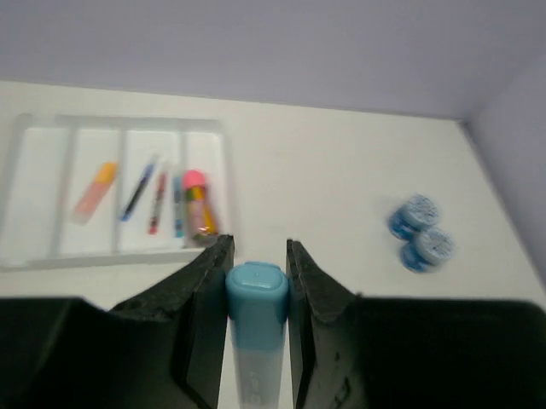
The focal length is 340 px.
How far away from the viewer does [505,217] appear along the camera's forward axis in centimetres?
74.5

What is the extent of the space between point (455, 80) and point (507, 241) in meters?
0.378

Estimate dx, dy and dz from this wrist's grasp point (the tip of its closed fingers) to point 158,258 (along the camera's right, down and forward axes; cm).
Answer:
(-16.4, 5.9, 34.7)

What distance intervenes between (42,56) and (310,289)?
704mm

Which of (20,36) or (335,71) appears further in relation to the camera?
(335,71)

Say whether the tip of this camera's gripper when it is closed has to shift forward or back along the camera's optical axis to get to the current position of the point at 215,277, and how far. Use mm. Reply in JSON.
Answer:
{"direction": "back", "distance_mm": 50}

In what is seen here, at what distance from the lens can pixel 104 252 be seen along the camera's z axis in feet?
1.534

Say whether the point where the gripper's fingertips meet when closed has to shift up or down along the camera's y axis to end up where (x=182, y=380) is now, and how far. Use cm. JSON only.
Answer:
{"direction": "down", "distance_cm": 1.9}

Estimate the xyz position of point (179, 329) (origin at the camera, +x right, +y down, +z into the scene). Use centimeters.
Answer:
(-1.8, 2.3, 6.3)

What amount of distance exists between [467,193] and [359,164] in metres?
0.264

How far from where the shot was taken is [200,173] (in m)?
0.561

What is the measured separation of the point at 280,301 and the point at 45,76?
710 mm

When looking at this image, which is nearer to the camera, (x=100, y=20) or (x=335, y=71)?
(x=100, y=20)

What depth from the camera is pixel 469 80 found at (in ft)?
2.515

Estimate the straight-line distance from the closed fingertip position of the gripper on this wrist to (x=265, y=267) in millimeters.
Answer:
29

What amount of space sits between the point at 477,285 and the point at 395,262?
0.568 ft

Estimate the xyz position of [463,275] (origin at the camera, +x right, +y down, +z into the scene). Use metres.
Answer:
(0.367, 0.131, 0.640)

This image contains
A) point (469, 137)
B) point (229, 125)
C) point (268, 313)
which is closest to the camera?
point (268, 313)

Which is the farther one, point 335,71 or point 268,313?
point 335,71

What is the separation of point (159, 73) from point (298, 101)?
0.986ft

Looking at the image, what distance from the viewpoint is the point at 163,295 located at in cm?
8.2

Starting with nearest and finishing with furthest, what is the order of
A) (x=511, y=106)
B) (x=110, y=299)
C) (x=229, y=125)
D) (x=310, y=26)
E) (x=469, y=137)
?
(x=110, y=299) → (x=310, y=26) → (x=229, y=125) → (x=511, y=106) → (x=469, y=137)

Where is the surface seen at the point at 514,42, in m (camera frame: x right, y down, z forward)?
(0.499, -0.342, 0.684)

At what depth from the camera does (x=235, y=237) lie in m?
0.565

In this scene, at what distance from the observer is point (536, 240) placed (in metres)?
0.736

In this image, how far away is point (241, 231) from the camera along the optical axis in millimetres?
573

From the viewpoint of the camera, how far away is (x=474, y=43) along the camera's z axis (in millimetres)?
676
